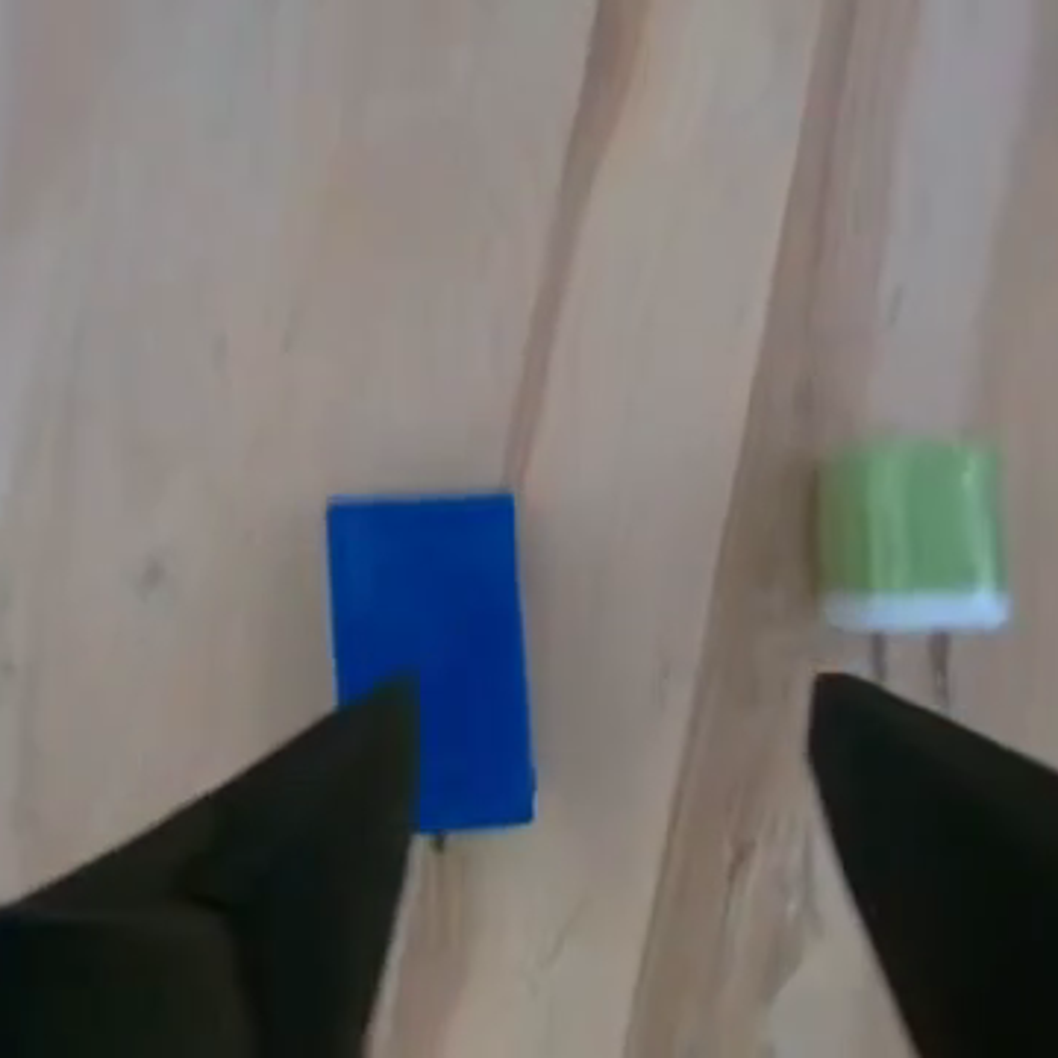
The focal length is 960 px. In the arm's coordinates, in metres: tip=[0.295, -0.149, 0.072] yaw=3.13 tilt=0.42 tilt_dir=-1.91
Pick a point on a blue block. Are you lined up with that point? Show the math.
Blue block: pixel (427, 571)
Spot straight below the gripper: (532, 661)
Error right in the picture ≈ -0.018 m
Error up in the picture ≈ 0.016 m
Picture right, in the arm's axes = (cos(yaw), sin(yaw)) = (cos(3.13), sin(3.13)) = (-1.000, 0.012)
Picture up, in the arm's axes = (-sin(yaw), cos(yaw)) = (-0.012, -1.000)
Move = error right × picture right + error up × picture up = -0.018 × (-1.000, 0.012) + 0.016 × (-0.012, -1.000) = (0.018, -0.016) m
Target = tip + move = (0.295, -0.149) + (0.018, -0.016) = (0.313, -0.165) m
Distance to move = √(0.018² + (-0.016)²) = 0.024 m
Lined up (within 0.02 m)? 0.024 ≥ 0.02, so no
